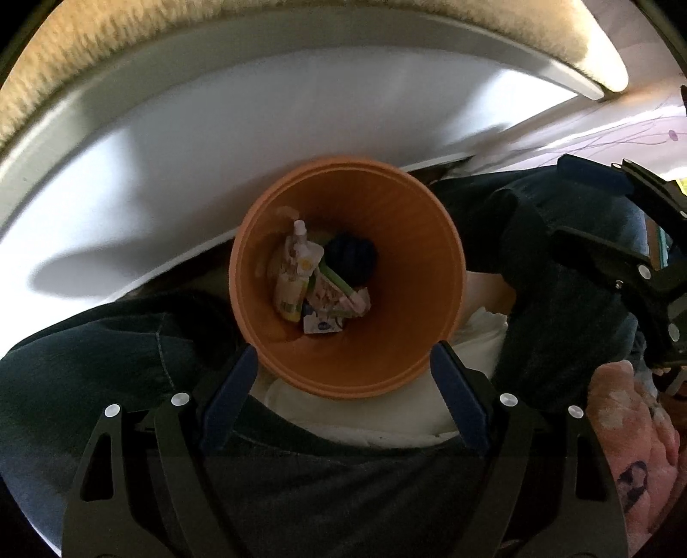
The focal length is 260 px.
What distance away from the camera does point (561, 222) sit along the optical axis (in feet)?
0.72

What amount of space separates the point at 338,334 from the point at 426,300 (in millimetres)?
172

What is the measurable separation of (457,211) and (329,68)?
351 mm

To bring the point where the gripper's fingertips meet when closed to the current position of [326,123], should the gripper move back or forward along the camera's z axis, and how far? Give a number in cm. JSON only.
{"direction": "forward", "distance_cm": 4.9}

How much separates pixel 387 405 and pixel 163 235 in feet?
0.99

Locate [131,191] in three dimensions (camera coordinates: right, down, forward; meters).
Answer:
(-0.142, -0.059, 0.125)

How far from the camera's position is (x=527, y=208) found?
264 millimetres

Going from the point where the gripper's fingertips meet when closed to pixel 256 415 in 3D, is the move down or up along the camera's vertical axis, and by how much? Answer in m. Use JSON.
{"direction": "down", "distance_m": 0.062}

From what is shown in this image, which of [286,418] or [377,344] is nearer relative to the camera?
[286,418]

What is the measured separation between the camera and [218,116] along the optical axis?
11.1cm

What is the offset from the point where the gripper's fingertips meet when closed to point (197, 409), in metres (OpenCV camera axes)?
(-0.047, 0.007, -0.063)

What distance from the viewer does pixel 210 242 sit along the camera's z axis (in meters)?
0.35

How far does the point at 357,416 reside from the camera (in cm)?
25.2

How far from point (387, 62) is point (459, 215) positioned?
324mm

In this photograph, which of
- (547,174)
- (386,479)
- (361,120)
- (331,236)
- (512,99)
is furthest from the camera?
(331,236)

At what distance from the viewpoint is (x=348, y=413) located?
256 millimetres

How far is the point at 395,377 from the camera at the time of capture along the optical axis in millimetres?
255

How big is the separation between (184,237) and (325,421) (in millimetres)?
269

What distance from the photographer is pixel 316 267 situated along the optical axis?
16.02 inches

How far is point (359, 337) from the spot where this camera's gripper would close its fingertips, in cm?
27.9

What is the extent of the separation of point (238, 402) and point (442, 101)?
0.916 ft

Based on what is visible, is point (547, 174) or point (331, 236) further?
point (331, 236)

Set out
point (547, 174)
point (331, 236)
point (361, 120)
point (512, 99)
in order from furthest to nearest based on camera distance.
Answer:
point (331, 236), point (547, 174), point (512, 99), point (361, 120)

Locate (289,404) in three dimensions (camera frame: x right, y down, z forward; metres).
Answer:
(-0.063, 0.141, 0.270)

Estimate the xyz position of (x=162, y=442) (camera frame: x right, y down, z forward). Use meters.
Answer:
(-0.049, 0.044, 0.048)

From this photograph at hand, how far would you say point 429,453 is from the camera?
16.6 cm

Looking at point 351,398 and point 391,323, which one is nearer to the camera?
point 351,398
